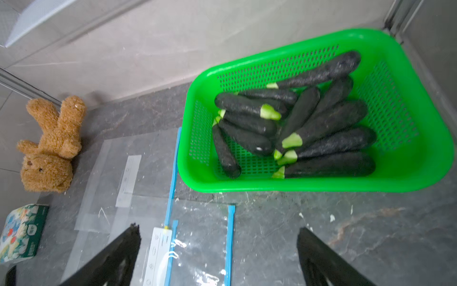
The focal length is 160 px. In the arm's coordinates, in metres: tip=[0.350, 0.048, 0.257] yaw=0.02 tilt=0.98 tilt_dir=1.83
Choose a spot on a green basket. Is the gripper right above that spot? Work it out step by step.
Green basket: at (321, 188)
Spot straight below the gripper: (263, 233)
Offset right in the image ≈ 0.092 m
Offset up in the image ≈ 0.052 m
Image right, in the arm's axes = (cos(yaw), sin(yaw)) = (cos(0.02), sin(0.02)) = (1.000, 0.020)
Image up, in the arm's axes = (-sin(yaw), cos(yaw)) = (-0.020, 1.000)
Move = offset right × image right + offset up × image up = 0.092 × (1.000, 0.020) + 0.052 × (-0.020, 1.000) = (0.091, 0.054) m
Goal = tip + move = (0.350, 0.048) + (0.091, 0.054) = (0.441, 0.102) m
Length of the move = √(0.091² + 0.054²) = 0.106 m
Lined up (within 0.02 m)? 0.106 ≥ 0.02, so no
